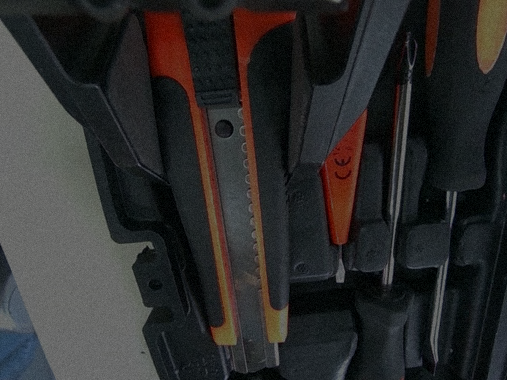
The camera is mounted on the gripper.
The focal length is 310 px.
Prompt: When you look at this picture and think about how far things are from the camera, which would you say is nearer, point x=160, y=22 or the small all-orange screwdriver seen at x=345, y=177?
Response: point x=160, y=22

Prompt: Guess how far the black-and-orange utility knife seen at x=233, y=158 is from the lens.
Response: 3.9 inches

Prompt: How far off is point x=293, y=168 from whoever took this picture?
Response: 3.8 inches

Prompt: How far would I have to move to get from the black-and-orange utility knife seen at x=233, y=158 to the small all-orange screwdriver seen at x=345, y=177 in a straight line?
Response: 1.5 inches

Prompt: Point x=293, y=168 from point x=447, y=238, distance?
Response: 2.6 inches

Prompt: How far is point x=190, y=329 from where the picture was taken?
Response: 4.8 inches

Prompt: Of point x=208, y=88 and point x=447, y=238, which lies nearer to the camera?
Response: point x=208, y=88

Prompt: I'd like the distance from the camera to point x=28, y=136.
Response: 4.6 inches

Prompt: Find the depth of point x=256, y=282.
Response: 4.8 inches

